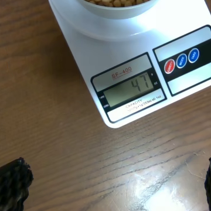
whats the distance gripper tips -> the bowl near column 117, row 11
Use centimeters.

11.6 cm

